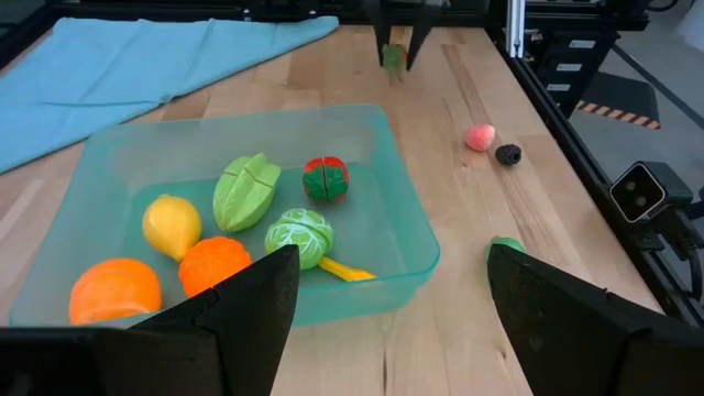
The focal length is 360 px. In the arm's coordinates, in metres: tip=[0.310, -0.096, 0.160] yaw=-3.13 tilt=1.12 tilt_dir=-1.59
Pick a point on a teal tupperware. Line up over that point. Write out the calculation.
Teal tupperware: pixel (145, 160)
Spot straight below the gripper: below the image
Gap right in the image ≈ -0.200 m
Gap up in the image ≈ 0.197 m
Image right, in the arm's axes = (cos(yaw), sin(yaw)) = (cos(-3.13), sin(-3.13)) = (-1.000, -0.012)
Image up, in the arm's axes = (-sin(yaw), cos(yaw)) = (0.012, -1.000)
Move = gap right · image right + gap up · image up = -0.200 · (-1.000, -0.012) + 0.197 · (0.012, -1.000) = (0.202, -0.195) m
New position = tip + move = (0.310, -0.096) + (0.202, -0.195) = (0.512, -0.291) m
Distance to move = √(0.202² + (-0.195)²) = 0.281 m
Already lined up (within 0.02 m)? 0.281 ≥ 0.02, so no
